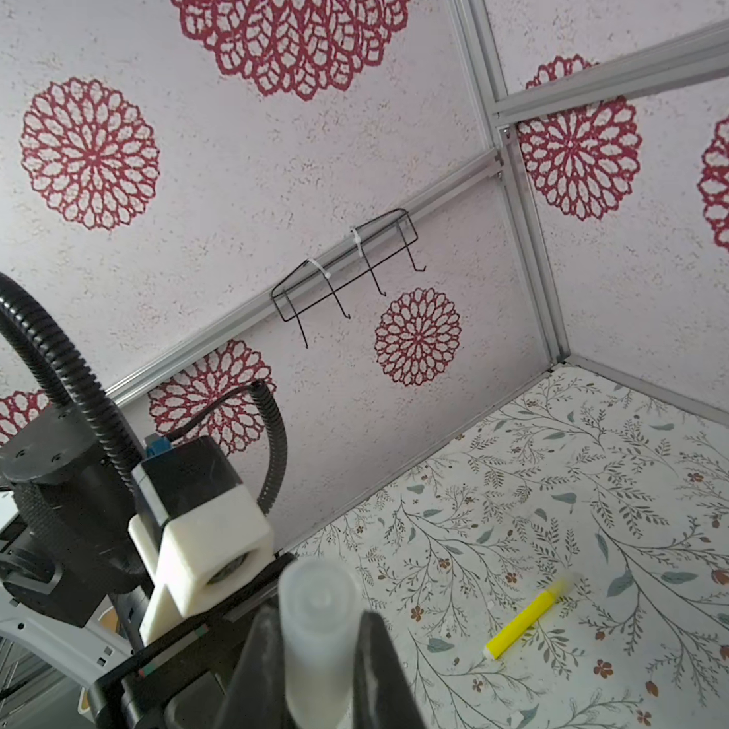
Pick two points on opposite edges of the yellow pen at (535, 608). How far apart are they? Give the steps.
Real size ≈ 13.7 cm
Edges: (488, 655), (573, 571)
Size in pixels = √((573 − 488)² + (655 − 571)²) = 120 px
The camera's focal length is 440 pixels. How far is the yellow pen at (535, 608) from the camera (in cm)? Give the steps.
Distance from the camera = focal length × real size / size in pixels = 440 × 13.7 / 120 = 50.2 cm
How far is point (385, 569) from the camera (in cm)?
65.3
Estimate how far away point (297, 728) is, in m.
0.063
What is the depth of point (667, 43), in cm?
43.5
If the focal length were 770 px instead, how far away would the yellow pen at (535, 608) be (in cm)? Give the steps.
Distance from the camera = focal length × real size / size in pixels = 770 × 13.7 / 120 = 87.9 cm
